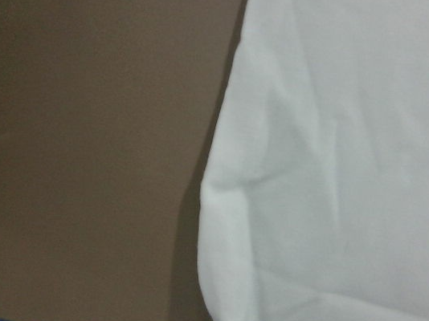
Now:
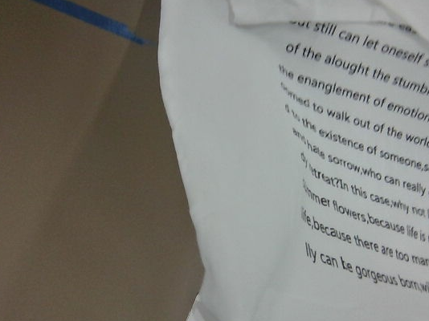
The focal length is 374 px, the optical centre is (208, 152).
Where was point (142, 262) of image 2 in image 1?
out of view
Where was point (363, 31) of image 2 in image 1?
out of view
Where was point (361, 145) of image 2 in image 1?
out of view
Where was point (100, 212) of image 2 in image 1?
out of view
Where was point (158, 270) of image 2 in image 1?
out of view
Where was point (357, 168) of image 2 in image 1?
out of view
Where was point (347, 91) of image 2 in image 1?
out of view
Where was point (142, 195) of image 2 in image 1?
out of view
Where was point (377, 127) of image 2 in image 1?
out of view
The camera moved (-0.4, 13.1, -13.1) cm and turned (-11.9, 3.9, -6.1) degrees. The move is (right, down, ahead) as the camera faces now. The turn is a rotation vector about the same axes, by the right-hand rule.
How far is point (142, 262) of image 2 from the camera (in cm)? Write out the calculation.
Same point in image 1: out of view, so can't triangulate
Estimated depth: about 34.0 cm
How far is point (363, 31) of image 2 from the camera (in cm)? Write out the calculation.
Same point in image 1: out of view, so can't triangulate
Estimated depth: about 27.7 cm
